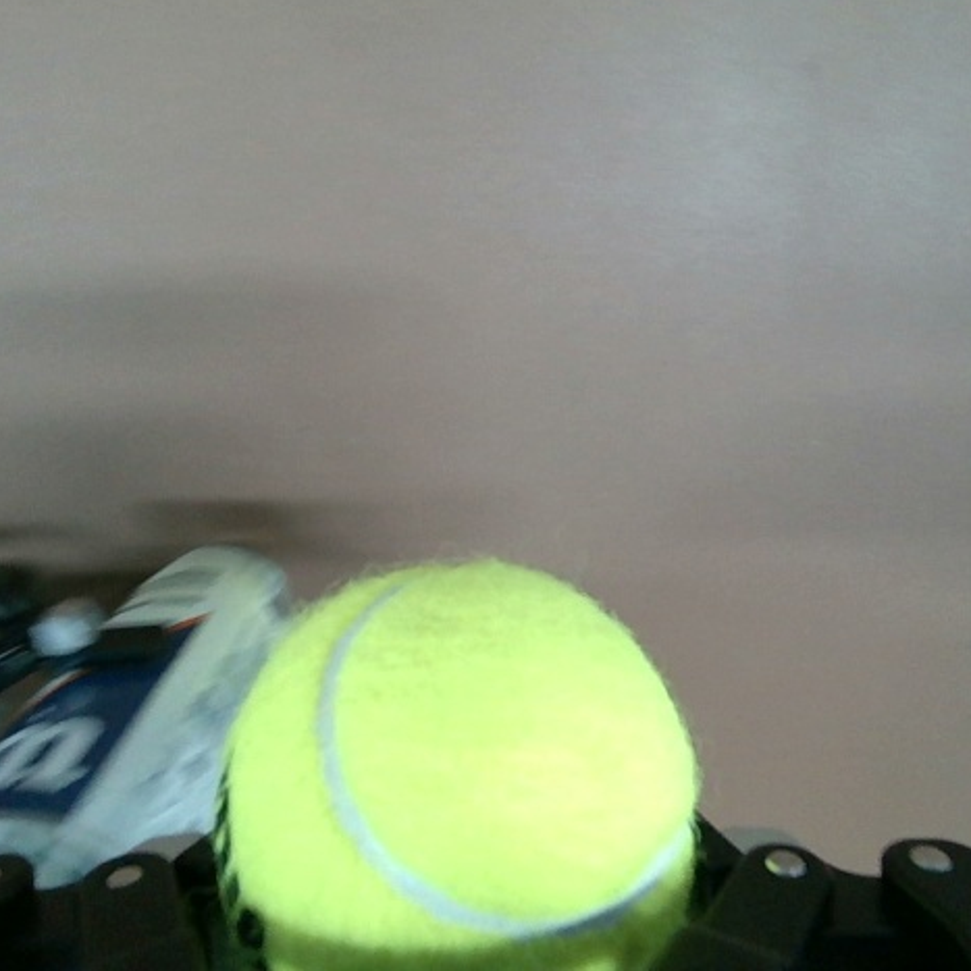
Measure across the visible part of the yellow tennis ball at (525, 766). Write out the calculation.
True span ≈ 6.8 cm
Endpoints: (225, 766), (695, 766)
Span in pixels = 695 − 225 = 470 px
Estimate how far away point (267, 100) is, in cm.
33.8
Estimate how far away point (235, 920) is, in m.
0.10
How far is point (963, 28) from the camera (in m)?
0.36
